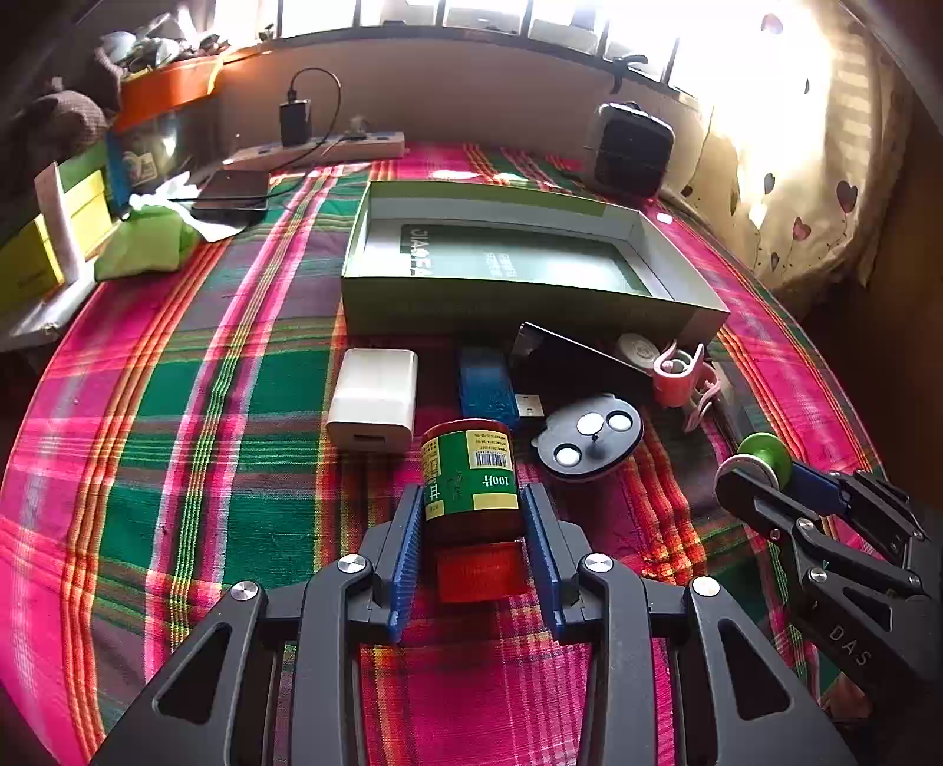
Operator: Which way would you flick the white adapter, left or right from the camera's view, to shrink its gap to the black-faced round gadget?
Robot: right
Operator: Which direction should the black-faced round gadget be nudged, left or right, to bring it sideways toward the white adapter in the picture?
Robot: left
